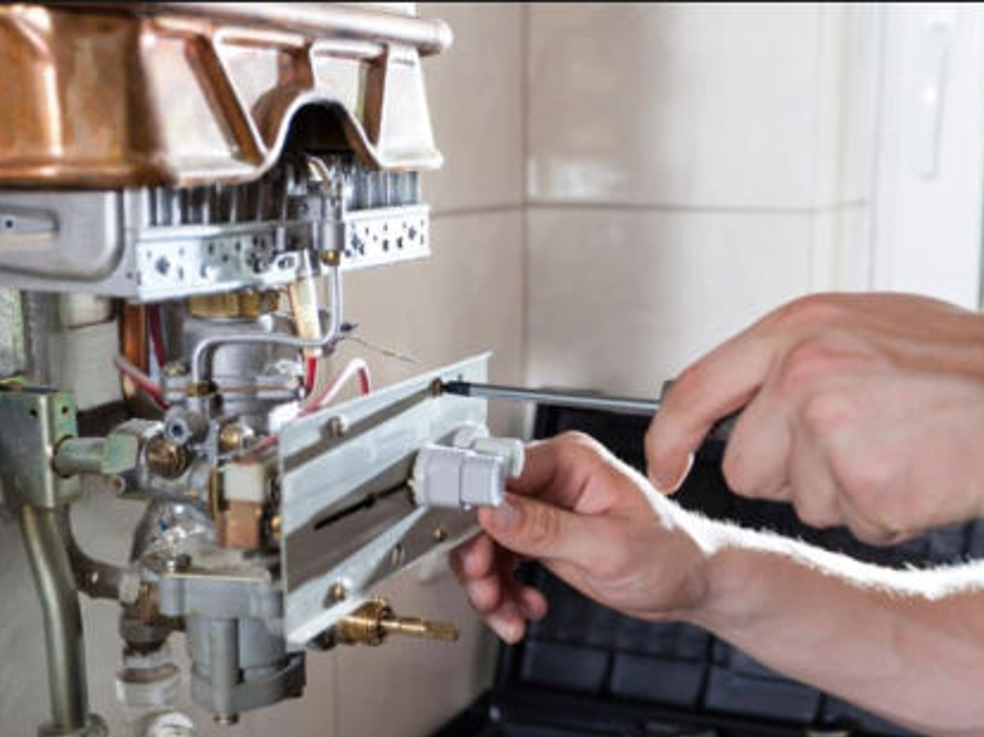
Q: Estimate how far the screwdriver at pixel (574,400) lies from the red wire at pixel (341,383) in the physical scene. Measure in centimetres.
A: Close to 12.8 cm.
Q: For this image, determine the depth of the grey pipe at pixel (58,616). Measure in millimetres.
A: Somewhere near 1108 mm.
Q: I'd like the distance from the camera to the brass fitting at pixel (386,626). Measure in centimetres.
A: It's roughly 100.8 cm from the lens.
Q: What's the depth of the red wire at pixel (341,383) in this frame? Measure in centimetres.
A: 108.1 cm.
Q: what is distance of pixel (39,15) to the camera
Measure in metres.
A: The camera is 0.867 m from pixel (39,15).
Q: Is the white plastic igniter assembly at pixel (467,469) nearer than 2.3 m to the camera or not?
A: yes
